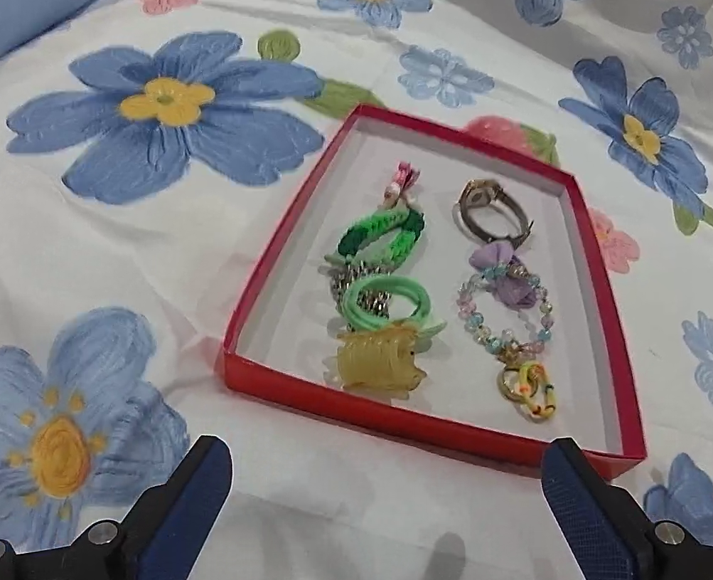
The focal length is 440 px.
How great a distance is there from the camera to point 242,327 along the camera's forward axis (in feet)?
0.67

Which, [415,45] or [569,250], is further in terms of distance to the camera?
[415,45]

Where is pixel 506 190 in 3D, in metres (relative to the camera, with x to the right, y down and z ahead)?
(0.132, -0.091, 0.370)

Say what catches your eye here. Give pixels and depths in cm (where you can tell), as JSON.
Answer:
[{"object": "watch", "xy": [488, 208], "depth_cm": 34.3}, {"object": "green hair tie", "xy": [384, 302]}, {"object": "green braided band", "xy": [382, 238]}, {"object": "bead bracelet", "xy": [506, 312]}, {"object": "red tray", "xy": [601, 312], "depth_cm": 26.3}]

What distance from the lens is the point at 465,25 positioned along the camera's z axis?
0.50 meters

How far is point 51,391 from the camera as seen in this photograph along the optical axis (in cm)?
15.4

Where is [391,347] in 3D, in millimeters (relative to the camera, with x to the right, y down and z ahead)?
(15, 25, 190)

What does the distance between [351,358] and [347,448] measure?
1.65 inches

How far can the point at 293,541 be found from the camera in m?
0.13

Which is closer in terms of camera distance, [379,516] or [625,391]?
[379,516]

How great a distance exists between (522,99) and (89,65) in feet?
1.59

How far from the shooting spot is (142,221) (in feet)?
0.79

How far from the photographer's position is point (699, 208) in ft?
1.56

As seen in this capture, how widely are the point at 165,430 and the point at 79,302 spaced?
0.271 feet

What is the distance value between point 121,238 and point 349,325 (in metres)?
0.14

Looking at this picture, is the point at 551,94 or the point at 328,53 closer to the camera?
the point at 328,53

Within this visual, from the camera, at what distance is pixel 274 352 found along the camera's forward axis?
8.27 inches

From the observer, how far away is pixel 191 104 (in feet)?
1.10
